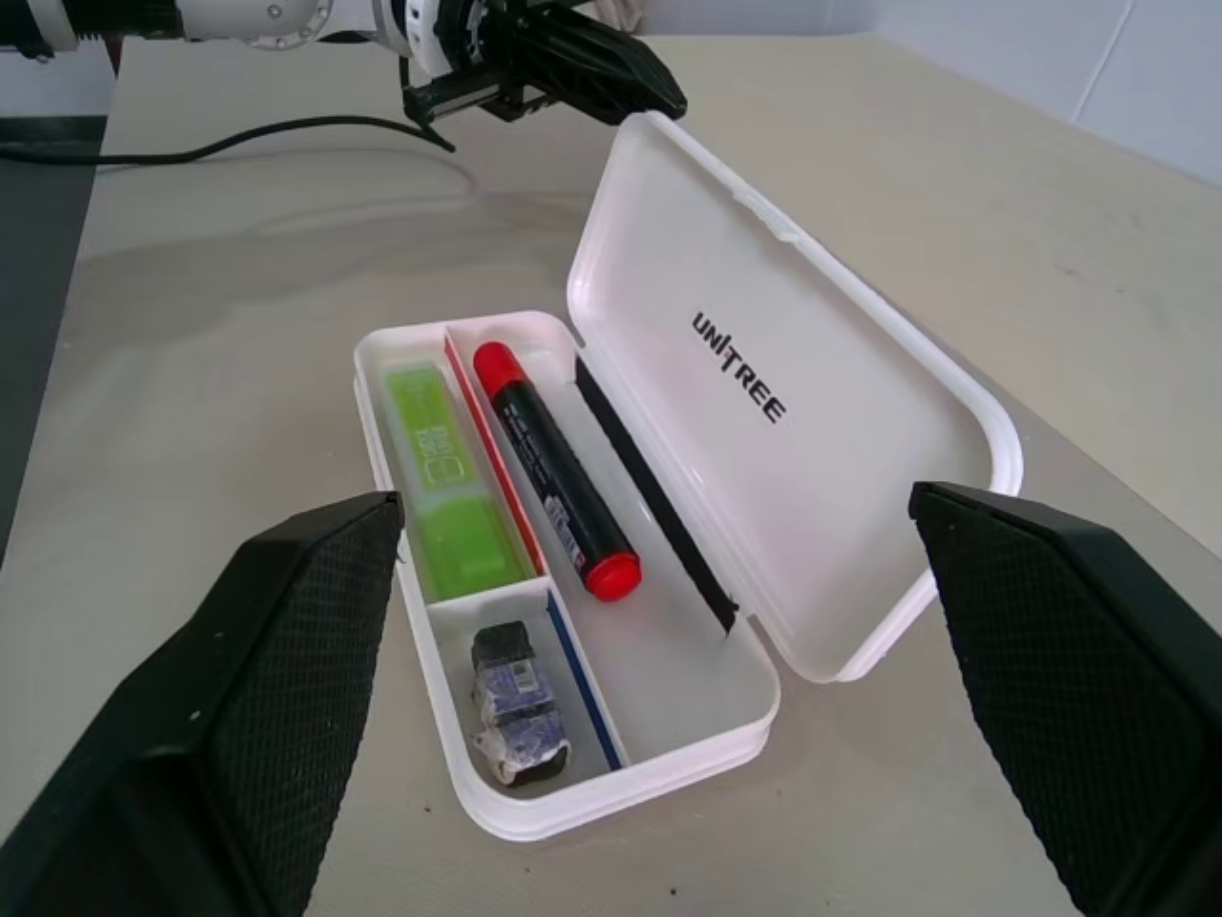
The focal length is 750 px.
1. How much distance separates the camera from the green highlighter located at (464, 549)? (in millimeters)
225 mm
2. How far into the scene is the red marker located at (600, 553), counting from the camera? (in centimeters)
22 cm
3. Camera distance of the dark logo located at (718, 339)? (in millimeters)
246 mm
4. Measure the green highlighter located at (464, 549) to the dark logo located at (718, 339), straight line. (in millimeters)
106 mm
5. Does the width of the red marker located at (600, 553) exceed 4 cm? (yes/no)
no
